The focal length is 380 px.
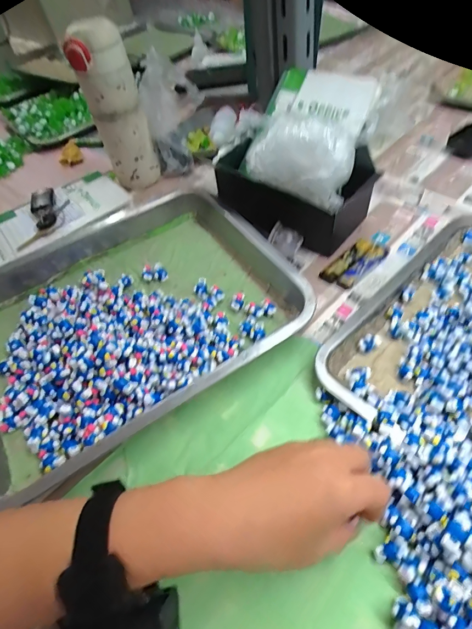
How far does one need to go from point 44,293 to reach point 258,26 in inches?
17.07

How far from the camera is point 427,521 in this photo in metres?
0.260

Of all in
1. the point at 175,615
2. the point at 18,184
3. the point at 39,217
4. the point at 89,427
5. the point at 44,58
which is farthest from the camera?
the point at 44,58

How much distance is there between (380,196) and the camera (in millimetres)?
538

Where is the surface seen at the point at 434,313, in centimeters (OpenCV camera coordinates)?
(20.2, -0.1, 38.7)

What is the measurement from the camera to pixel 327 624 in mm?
251

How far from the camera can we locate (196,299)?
43.2 centimetres

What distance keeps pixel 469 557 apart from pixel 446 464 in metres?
0.056

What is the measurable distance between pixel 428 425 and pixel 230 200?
347 millimetres

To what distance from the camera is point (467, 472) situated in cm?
27.1

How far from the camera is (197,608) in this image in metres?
0.259

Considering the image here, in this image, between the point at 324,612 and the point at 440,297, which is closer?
the point at 324,612

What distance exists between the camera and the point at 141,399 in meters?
0.345

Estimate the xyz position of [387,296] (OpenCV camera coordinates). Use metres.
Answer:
(0.161, -0.020, 0.404)

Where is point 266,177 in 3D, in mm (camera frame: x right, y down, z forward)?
(34, -153, 425)

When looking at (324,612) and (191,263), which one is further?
(191,263)

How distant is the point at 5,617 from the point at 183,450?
157 mm

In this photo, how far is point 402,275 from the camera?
41.7cm

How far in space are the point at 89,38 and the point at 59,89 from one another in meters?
0.459

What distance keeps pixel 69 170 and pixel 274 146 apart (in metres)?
0.431

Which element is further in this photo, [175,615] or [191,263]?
[191,263]

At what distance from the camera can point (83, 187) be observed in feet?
1.910

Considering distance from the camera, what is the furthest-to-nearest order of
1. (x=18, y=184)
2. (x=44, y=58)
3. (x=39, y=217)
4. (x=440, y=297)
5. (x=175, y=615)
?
(x=44, y=58) > (x=18, y=184) > (x=39, y=217) > (x=440, y=297) > (x=175, y=615)
